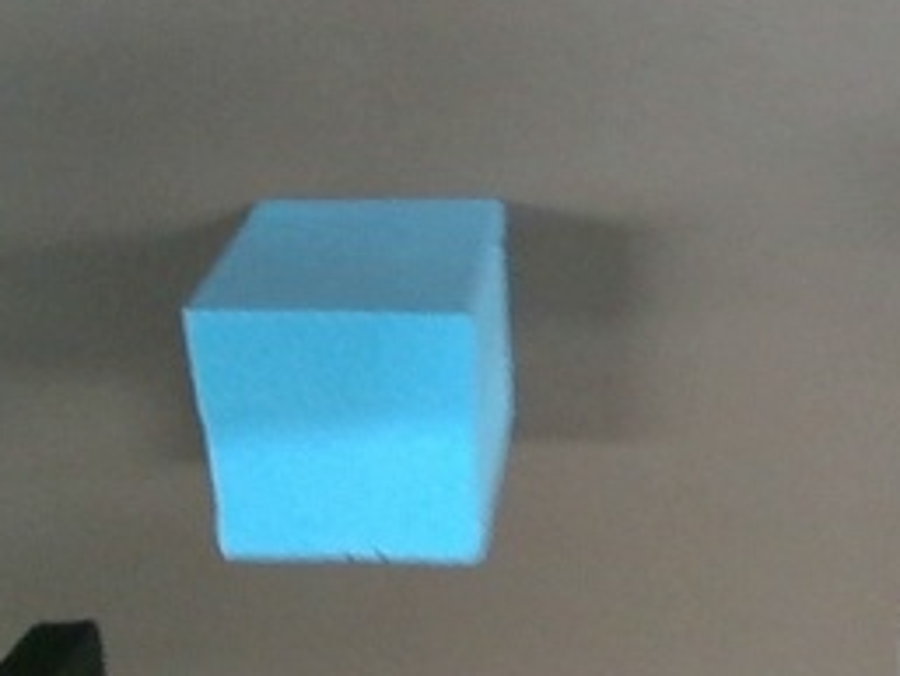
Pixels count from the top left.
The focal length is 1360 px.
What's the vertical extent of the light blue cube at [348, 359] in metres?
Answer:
0.069 m
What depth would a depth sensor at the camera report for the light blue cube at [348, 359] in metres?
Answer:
0.264 m
